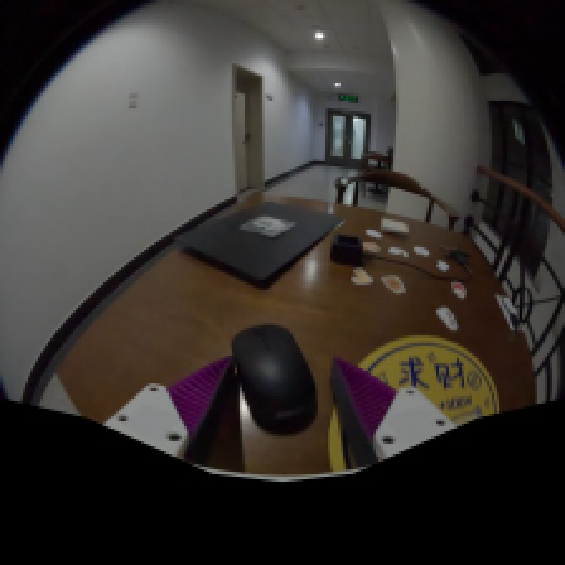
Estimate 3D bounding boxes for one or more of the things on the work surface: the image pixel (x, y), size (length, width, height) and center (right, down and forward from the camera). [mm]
black computer mouse: [276, 382]; [77, 51, 55]; [-8, 80, 165] mm

